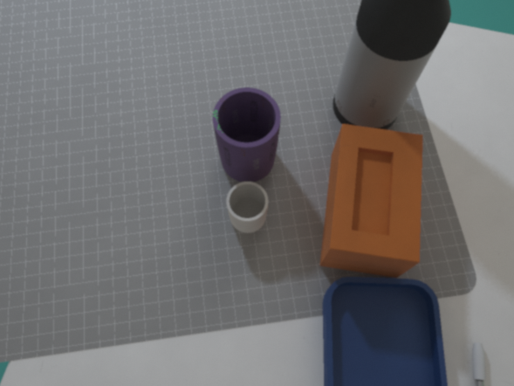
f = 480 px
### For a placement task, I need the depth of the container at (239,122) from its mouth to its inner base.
Approximately 7.9 cm

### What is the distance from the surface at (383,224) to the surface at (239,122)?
Approximately 16.7 cm

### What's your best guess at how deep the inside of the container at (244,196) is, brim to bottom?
Approximately 3.5 cm

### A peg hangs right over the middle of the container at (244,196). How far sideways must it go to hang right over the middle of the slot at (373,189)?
Approximately 10.6 cm

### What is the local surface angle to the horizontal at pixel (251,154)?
Approximately 90°

